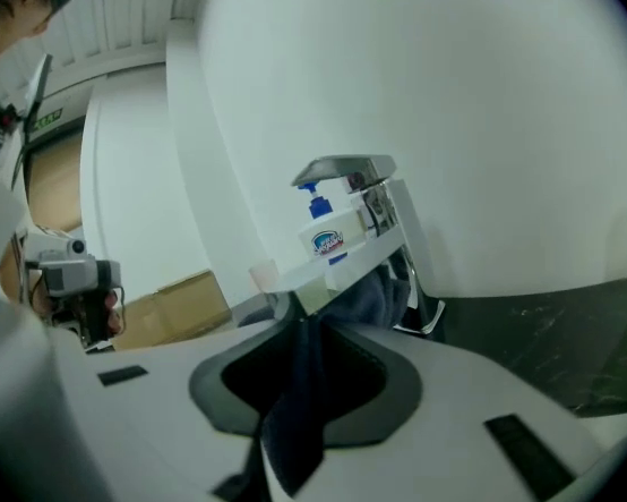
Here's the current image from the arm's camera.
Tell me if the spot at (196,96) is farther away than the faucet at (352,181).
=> yes
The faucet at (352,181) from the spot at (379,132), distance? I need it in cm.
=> 10.3
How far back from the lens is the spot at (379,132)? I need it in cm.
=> 17.7
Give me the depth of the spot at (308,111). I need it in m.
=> 0.240
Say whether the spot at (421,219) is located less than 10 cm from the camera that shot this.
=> no
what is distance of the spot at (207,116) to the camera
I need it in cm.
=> 55.0
